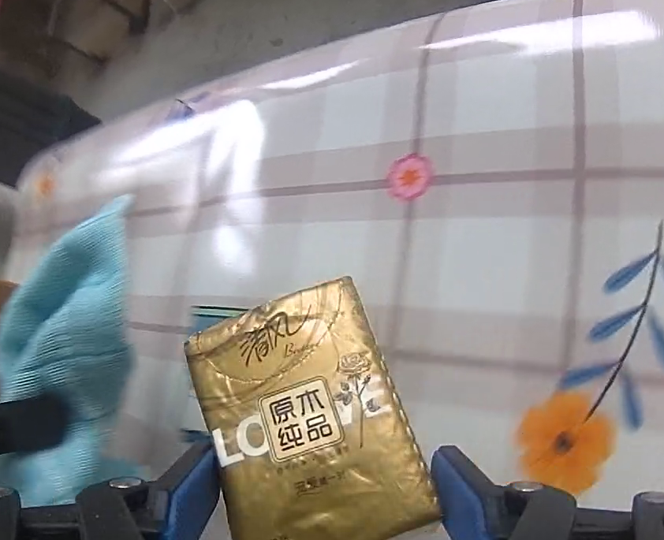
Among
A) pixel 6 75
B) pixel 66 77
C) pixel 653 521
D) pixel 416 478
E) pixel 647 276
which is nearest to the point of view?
pixel 653 521

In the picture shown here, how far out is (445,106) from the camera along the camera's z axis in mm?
234

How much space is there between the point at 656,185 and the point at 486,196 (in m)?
0.064

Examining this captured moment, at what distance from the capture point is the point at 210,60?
1.144 meters

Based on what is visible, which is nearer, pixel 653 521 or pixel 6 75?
pixel 653 521

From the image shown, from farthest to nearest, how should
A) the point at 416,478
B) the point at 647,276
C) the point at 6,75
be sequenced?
1. the point at 6,75
2. the point at 647,276
3. the point at 416,478

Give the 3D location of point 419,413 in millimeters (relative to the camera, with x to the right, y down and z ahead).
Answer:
(32, 51, 206)

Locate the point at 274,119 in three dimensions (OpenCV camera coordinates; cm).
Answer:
(-2.9, -7.8, 29.6)

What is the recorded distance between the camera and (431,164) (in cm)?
23.0

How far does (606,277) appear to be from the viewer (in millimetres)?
178

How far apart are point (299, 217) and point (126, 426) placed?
157mm

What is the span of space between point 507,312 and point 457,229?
3.8 cm

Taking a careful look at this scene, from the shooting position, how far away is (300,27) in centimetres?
100.6

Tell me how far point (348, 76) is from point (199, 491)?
8.50 inches

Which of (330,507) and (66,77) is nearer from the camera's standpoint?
(330,507)

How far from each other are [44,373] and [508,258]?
0.594 ft

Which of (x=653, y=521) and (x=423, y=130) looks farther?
(x=423, y=130)

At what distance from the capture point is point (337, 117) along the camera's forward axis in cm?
26.9

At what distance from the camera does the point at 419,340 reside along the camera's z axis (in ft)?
0.703

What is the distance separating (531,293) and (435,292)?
3.7cm

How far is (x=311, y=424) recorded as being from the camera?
0.118 metres

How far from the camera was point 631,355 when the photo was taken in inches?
6.60

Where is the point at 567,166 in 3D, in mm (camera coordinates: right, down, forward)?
(84, -38, 196)
